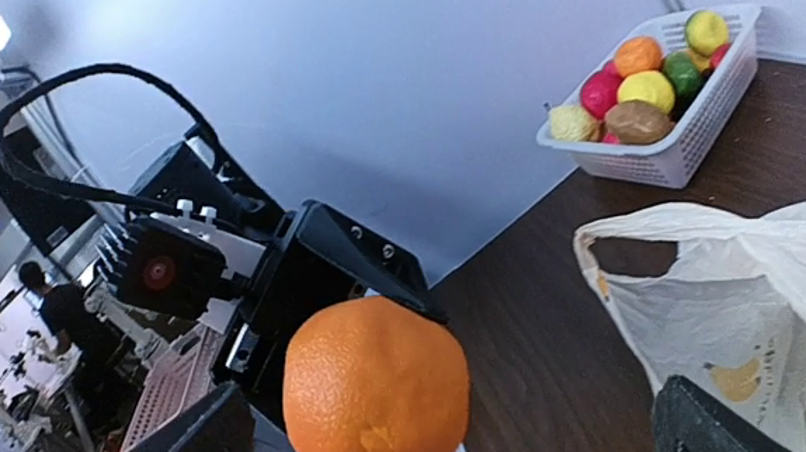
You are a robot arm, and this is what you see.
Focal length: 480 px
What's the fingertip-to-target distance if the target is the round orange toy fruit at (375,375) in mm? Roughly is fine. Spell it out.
fifty-six millimetres
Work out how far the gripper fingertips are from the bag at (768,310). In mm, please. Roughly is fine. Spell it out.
two hundred seventy-six millimetres
